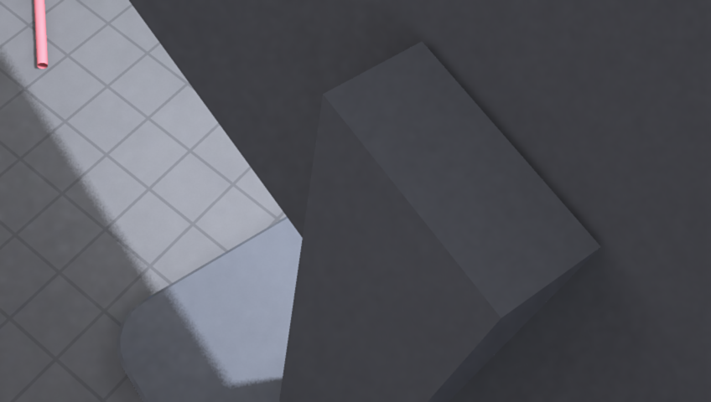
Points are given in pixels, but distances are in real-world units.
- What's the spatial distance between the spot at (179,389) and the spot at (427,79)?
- 279 mm.
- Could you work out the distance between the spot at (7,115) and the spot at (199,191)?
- 120 mm.
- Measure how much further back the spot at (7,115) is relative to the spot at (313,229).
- 253 mm.
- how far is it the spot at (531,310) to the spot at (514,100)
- 46 mm.
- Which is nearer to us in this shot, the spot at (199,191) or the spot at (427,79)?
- The spot at (427,79).
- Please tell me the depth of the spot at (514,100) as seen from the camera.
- 153 mm.
